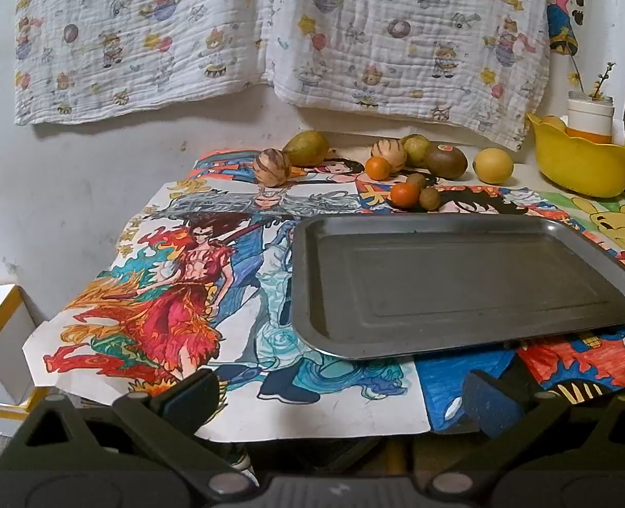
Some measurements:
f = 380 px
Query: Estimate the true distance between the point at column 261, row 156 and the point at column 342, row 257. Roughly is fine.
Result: 0.22 meters.
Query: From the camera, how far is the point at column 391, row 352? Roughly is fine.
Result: 0.20 meters.
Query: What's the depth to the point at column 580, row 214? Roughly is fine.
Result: 0.43 meters.
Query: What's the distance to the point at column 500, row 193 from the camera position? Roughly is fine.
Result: 0.48 meters.
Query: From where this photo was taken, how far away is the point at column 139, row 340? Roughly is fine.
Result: 0.24 meters.
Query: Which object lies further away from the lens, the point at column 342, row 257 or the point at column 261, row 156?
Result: The point at column 261, row 156.
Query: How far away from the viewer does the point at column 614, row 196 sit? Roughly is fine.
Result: 0.47 meters.
